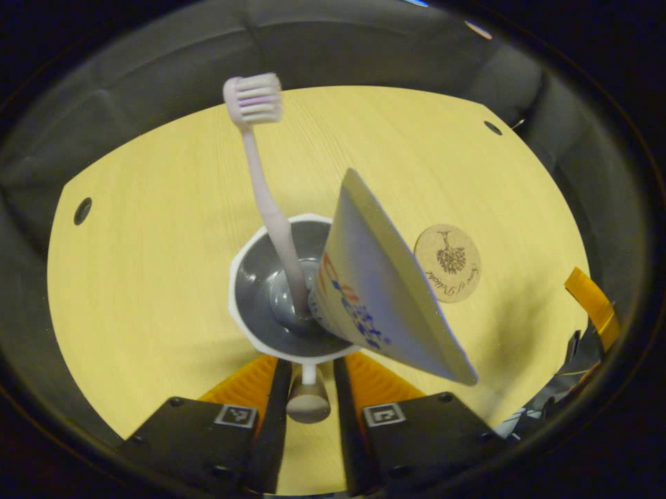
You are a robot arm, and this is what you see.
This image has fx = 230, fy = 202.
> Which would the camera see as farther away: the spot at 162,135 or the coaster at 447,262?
the spot at 162,135
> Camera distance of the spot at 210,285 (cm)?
18.7 centimeters
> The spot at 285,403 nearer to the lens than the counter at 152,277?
yes
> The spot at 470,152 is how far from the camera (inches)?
11.3 inches
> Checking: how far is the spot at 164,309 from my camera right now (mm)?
171 millimeters
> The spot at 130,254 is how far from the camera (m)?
0.185 meters
